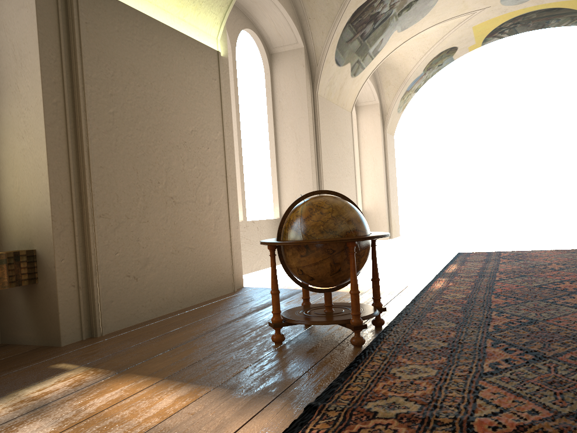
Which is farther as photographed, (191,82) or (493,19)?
(493,19)

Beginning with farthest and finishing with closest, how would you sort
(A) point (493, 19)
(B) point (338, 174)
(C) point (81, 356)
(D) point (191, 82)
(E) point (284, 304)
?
(A) point (493, 19)
(B) point (338, 174)
(D) point (191, 82)
(E) point (284, 304)
(C) point (81, 356)

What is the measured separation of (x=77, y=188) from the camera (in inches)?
225

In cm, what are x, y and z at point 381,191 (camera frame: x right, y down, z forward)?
(356, -97, 1989)

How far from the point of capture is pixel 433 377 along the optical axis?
357 centimetres

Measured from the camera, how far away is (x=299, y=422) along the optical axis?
9.66 ft

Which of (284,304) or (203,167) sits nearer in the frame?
(284,304)

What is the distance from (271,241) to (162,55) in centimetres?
378

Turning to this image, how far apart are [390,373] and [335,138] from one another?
36.0 feet

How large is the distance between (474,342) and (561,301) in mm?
2136

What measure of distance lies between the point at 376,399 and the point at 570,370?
1.43 metres

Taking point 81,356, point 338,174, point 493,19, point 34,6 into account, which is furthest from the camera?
point 493,19

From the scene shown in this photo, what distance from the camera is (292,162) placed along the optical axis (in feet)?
42.0

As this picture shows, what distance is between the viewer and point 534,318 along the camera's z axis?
5.15m

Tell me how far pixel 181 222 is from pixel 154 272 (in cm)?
91

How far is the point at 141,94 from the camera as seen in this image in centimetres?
669

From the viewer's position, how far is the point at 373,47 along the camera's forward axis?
48.4 feet

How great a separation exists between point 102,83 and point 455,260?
25.7 ft

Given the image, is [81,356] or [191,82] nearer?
[81,356]

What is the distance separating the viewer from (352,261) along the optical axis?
458cm

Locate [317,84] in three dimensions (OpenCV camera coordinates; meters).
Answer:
(0.72, -3.28, 12.89)

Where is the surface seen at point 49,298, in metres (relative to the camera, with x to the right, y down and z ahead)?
(-2.51, 0.86, 5.42)

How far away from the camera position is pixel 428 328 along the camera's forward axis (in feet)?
16.4
